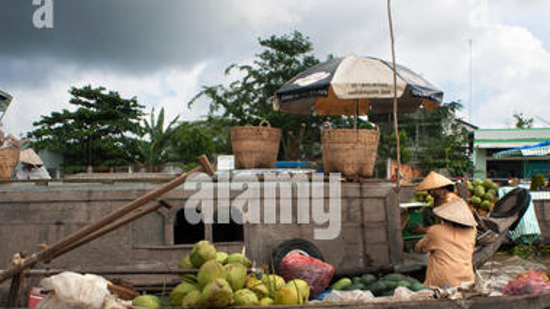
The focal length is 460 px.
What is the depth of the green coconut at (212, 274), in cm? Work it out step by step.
Edges: (196, 279), (223, 266)
Actual size ≈ 23.8 cm
Size in the image = √((223 - 196)² + (279 - 266)²) = 30 px
Depth = focal length × actual size / size in the image = 460 × 23.8 / 30 = 364.9 cm
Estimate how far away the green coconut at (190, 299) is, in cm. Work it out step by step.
Edges: (182, 299), (200, 299)
Actual size ≈ 14.6 cm
Size in the image = 200 - 182 = 18 px
Depth = focal length × actual size / size in the image = 460 × 14.6 / 18 = 373.1 cm
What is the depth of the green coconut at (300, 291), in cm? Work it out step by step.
Edges: (293, 279), (308, 301)
Actual size ≈ 24.3 cm
Size in the image = √((308 - 293)² + (301 - 279)²) = 27 px
Depth = focal length × actual size / size in the image = 460 × 24.3 / 27 = 414.0 cm
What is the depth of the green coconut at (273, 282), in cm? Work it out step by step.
Edges: (264, 274), (277, 291)
Actual size ≈ 19.0 cm
Size in the image = √((277 - 264)² + (291 - 274)²) = 21 px
Depth = focal length × actual size / size in the image = 460 × 19.0 / 21 = 416.2 cm
